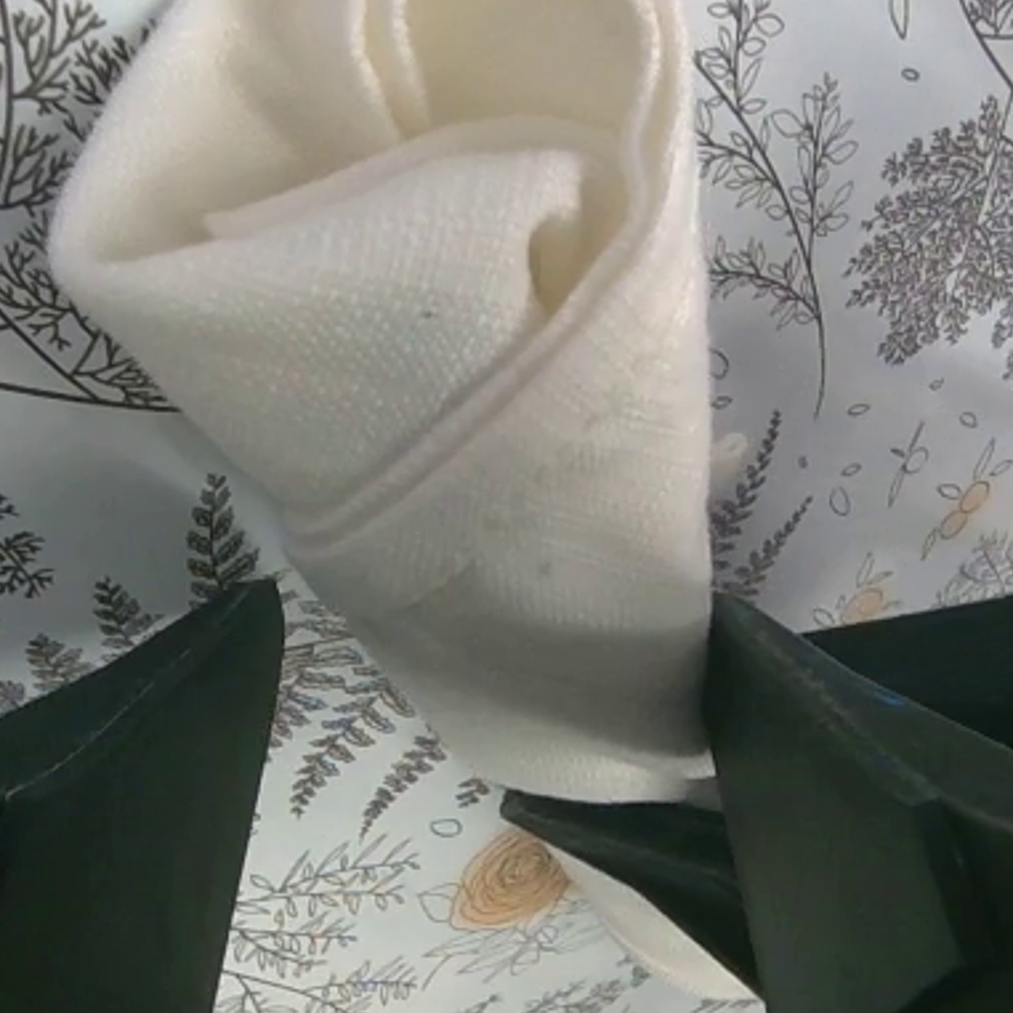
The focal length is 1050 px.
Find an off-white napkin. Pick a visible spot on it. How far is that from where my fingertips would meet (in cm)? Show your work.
Where the fingertips would meet: at (485, 612), depth ~ 14.9 cm
Off-white napkin: at (384, 203), depth ~ 10.2 cm
Ahead = object depth - fingertip depth = 10.2 - 14.9 = -4.7 cm
Right of the fingertips ~ -0.9 cm
Down from the fingertips ~ -4.6 cm
Straight-line distance = sqrt(ahead**2 + right**2 + down**2) = sqrt((-4.7)**2 + (-0.9)**2 + (-4.6)**2) = 6.6 cm
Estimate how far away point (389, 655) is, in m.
0.130
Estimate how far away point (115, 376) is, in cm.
12.7
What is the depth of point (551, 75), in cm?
11.1
